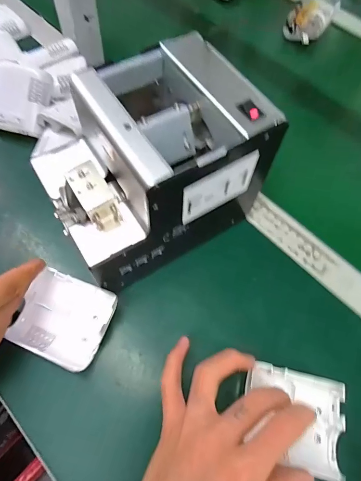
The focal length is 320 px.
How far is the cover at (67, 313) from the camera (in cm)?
28.7
